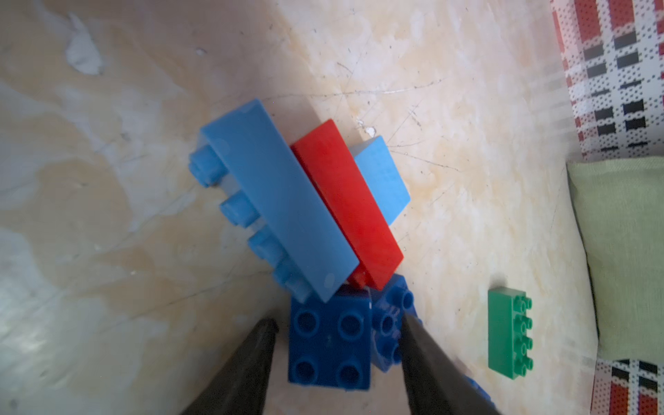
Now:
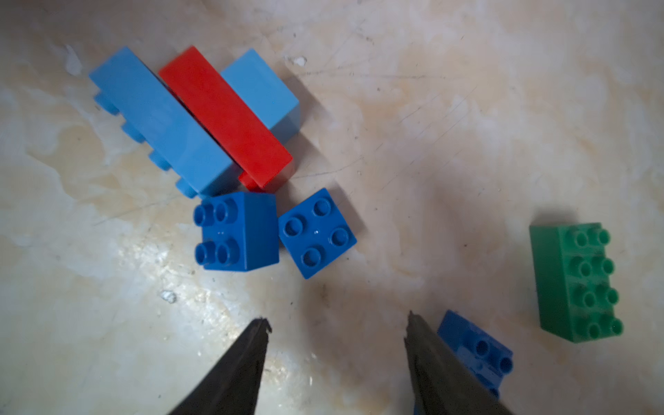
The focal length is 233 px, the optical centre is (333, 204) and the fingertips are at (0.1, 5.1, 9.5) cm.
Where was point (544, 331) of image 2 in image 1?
[489, 369]
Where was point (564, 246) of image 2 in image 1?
[513, 310]
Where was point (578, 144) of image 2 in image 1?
[509, 230]
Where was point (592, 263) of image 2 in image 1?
[525, 323]
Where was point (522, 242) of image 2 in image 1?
[484, 302]
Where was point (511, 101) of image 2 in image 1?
[486, 195]
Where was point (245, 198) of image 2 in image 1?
[371, 305]
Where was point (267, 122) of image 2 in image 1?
[387, 220]
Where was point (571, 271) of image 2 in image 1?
[515, 328]
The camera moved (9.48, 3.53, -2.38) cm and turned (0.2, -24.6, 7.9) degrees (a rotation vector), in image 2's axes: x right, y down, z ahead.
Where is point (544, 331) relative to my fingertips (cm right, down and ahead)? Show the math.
In image 1: (489, 369)
Lens distortion: small
Corrected for the turn = (489, 369) rotated by (-0.2, 24.6, -7.9) degrees = (758, 428)
Shift in x = 758 - 544 = 214 px
Pixels from centre = 758 - 333 = 425 px
Depth = (focal length * move right - pixels from centre * move ahead) / shift = (233 * 9.48 - 425 * (-2.38)) / 214 = (2208.84 - (-1011.5)) / 214 = 3220.34 / 214 = 15.0 cm
Right of the camera ≈ 13.6 cm
Down from the camera ≈ 7.7 cm
Offset = (right, down, depth) - fingertips = (13.6, 7.7, 15.0) - (0.1, 5.1, 9.5) = (13.5, 2.6, 5.5) cm
Between the fingers? no
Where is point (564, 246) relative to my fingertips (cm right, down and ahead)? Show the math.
In image 1: (513, 310)
Lens distortion: small
Corrected for the turn = (513, 310) rotated by (-0.2, 24.6, -7.9) degrees = (808, 334)
Shift in x = 808 - 564 = 244 px
Pixels from centre = 808 - 333 = 475 px
Depth = (focal length * move right - pixels from centre * move ahead) / shift = (233 * 9.48 - 475 * (-2.38)) / 244 = (2208.84 - (-1130.5)) / 244 = 3339.34 / 244 = 13.7 cm
Right of the camera ≈ 13.6 cm
Down from the camera ≈ 2.3 cm
Offset = (right, down, depth) - fingertips = (13.6, 2.3, 13.7) - (0.1, 5.1, 9.5) = (13.5, -2.8, 4.2) cm
Between the fingers? no
